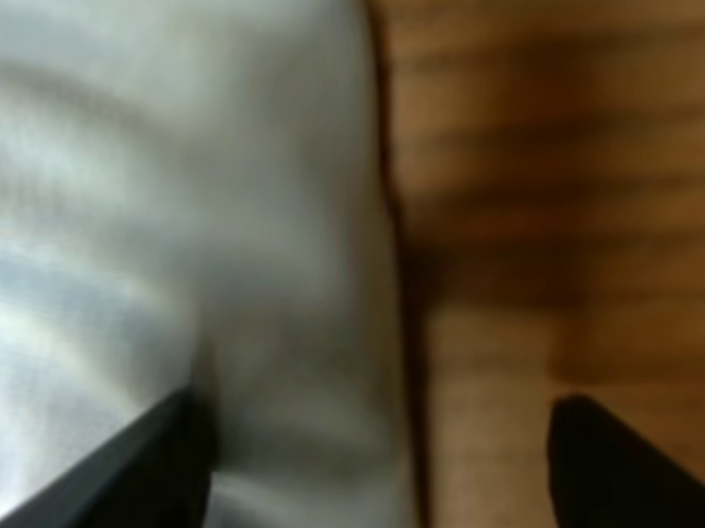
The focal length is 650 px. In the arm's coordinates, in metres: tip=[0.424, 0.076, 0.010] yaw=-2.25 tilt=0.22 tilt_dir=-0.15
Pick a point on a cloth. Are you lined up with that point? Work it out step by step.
Cloth: pixel (65, 221)
Spot straight below the gripper: (379, 411)
Gap right in the picture ≈ -0.046 m
Gap up in the picture ≈ 0.028 m
Picture right, in the arm's axes = (cos(yaw), sin(yaw)) = (cos(-2.25), sin(-2.25)) = (-0.628, -0.778)
Picture up, in the arm's axes = (-sin(yaw), cos(yaw)) = (0.778, -0.628)
Move = gap right · picture right + gap up · picture up = -0.046 · (-0.628, -0.778) + 0.028 · (0.778, -0.628) = (0.051, 0.018) m
New position = tip + move = (0.424, 0.076) + (0.051, 0.018) = (0.475, 0.094) m
Distance to move = √(0.051² + 0.018²) = 0.054 m
Lined up (within 0.02 m)? 0.054 ≥ 0.02, so no
